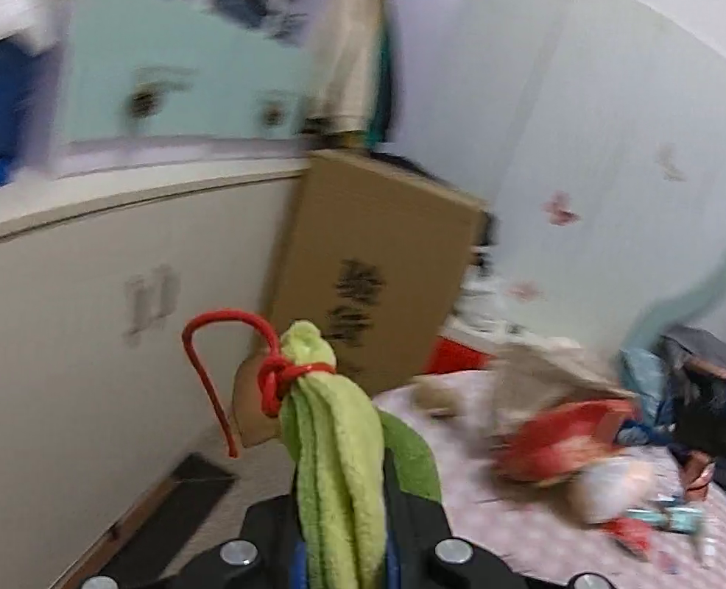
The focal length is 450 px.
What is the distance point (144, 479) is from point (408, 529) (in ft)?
3.28

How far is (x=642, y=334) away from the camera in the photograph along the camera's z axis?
5.300ft

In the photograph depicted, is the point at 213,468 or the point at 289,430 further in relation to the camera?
the point at 213,468

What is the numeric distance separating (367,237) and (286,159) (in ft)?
1.10

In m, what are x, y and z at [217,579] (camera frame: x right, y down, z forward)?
(-0.024, 0.046, 0.061)

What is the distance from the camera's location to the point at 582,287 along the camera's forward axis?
1.65m

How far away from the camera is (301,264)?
1.14 m

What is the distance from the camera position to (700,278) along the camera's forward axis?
4.850ft

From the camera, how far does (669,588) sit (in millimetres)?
263

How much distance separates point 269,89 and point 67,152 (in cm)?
54.9

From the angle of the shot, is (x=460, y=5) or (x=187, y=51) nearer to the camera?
(x=187, y=51)

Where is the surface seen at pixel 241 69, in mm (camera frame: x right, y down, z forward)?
(-241, -471, 831)

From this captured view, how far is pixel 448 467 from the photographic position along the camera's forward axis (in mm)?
346

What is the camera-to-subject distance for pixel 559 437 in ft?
1.05

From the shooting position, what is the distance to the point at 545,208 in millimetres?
1608

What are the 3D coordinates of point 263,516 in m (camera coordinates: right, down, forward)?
(-0.020, 0.044, 0.081)

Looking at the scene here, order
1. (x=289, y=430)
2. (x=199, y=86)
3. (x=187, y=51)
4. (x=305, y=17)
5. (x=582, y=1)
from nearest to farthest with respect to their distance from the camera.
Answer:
(x=289, y=430)
(x=187, y=51)
(x=199, y=86)
(x=305, y=17)
(x=582, y=1)

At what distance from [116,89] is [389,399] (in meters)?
0.59

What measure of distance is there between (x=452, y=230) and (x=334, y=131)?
47.5 cm

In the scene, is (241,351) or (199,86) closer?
(199,86)

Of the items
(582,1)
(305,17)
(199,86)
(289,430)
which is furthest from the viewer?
(582,1)

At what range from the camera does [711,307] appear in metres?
1.49

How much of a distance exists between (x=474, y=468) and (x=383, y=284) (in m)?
0.77
